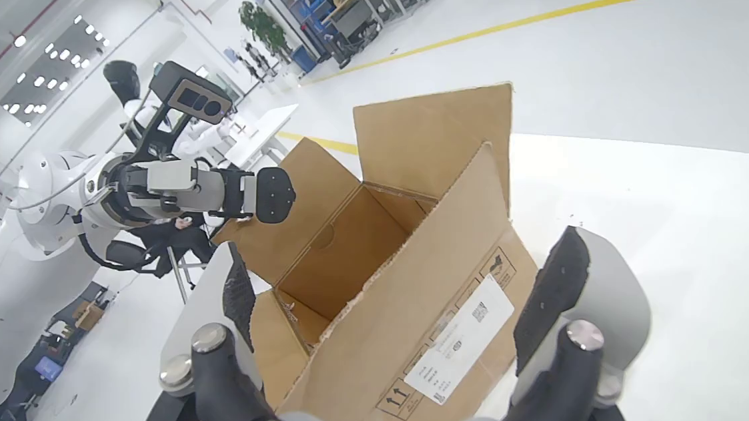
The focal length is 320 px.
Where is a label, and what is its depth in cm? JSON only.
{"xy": [436, 375], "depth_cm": 30.7}
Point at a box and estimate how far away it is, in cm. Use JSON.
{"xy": [433, 187], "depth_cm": 38.1}
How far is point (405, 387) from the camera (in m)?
0.29
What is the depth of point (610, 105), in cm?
131.9
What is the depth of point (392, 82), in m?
3.24
